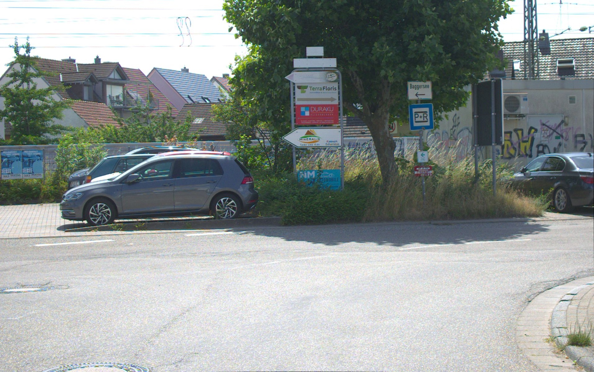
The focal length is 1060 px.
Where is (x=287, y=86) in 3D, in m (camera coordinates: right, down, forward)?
(-0.16, -2.19, 24.42)

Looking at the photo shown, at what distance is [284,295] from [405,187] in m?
11.9

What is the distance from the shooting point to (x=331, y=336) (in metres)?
9.44

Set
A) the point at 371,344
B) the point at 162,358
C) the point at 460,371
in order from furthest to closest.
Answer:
1. the point at 371,344
2. the point at 162,358
3. the point at 460,371

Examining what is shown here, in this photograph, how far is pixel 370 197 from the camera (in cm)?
2358

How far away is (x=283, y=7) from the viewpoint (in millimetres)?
26027

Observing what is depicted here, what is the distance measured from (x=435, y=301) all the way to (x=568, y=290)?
207cm

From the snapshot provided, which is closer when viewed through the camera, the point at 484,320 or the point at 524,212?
the point at 484,320

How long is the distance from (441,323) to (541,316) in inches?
50.3

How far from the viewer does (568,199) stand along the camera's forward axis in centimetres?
2530

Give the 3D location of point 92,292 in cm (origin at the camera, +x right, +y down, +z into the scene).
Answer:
(-241, 131, 1268)

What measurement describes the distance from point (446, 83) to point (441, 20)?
196 cm

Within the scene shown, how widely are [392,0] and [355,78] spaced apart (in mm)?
3617

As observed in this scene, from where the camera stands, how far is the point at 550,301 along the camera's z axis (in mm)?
11847

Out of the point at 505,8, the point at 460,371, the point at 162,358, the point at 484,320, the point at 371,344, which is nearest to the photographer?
the point at 460,371

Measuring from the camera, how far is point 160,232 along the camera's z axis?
21437 mm

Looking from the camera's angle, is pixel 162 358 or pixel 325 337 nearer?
pixel 162 358

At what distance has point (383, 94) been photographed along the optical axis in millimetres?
25297

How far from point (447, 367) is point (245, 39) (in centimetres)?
1945

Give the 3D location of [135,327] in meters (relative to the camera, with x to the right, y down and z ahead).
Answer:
(-1.51, 1.36, 10.03)

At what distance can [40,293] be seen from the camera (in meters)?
12.7

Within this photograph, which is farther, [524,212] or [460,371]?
[524,212]

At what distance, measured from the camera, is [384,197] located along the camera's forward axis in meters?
23.6
